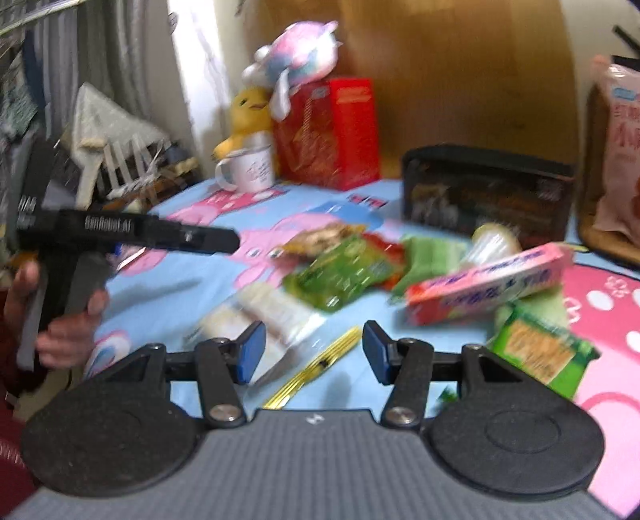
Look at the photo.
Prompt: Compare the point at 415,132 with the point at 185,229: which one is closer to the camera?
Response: point at 185,229

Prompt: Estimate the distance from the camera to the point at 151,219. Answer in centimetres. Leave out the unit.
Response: 15.1

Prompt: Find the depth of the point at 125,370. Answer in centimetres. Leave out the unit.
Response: 6.8

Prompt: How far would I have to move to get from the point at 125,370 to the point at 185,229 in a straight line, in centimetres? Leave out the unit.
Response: 10.9

